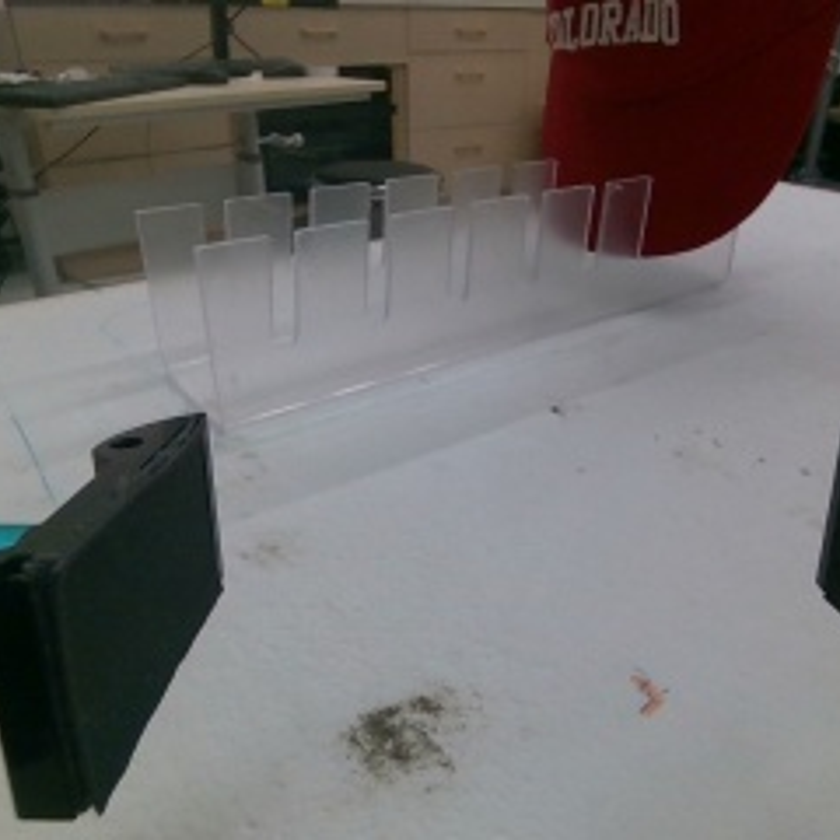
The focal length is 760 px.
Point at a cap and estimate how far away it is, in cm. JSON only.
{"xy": [691, 106], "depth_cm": 35.0}
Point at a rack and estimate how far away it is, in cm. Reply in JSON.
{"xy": [404, 288], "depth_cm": 29.9}
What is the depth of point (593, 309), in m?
0.371
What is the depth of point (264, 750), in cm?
15.9
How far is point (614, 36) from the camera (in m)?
0.352
